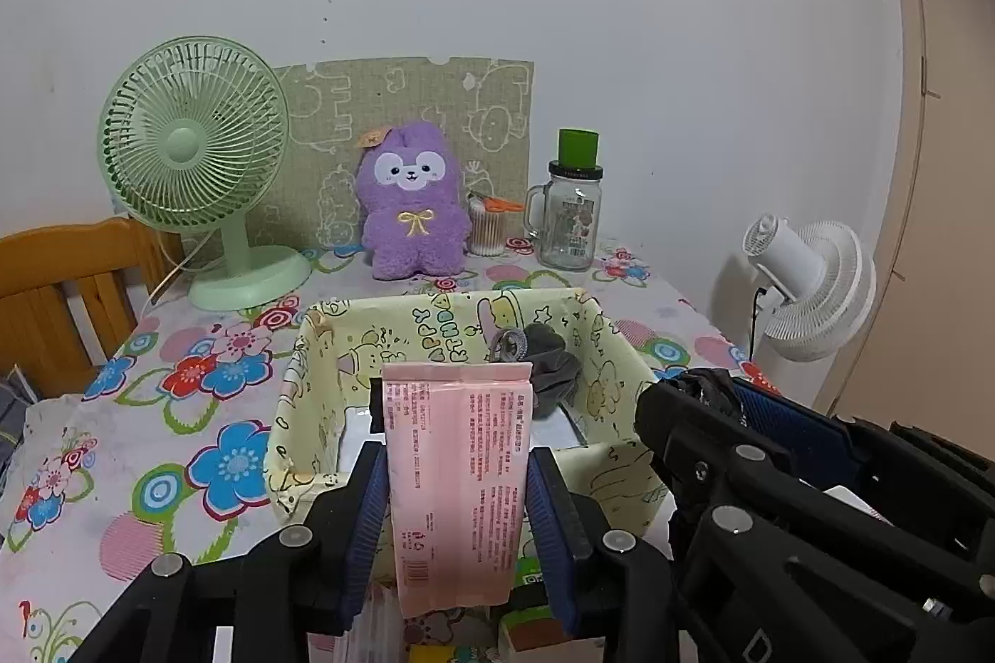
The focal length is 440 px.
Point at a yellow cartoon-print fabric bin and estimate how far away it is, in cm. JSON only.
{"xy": [300, 414], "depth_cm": 21.2}
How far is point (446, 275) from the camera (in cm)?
55.7
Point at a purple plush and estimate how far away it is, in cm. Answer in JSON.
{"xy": [410, 201], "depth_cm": 52.2}
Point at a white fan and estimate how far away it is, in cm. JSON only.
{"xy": [805, 286], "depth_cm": 59.8}
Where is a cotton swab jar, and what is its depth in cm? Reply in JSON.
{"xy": [488, 222], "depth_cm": 58.9}
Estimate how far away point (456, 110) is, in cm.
57.7
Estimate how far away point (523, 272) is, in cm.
56.8
